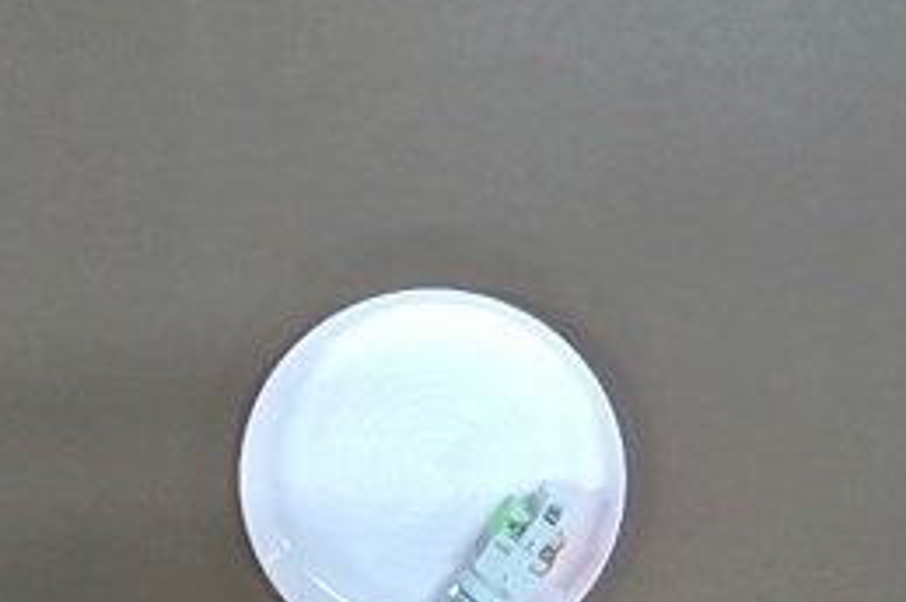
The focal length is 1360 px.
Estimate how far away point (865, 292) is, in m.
0.661
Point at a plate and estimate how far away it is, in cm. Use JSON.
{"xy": [418, 411], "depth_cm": 65.8}
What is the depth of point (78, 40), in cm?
64.8
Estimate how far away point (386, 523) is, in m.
0.663
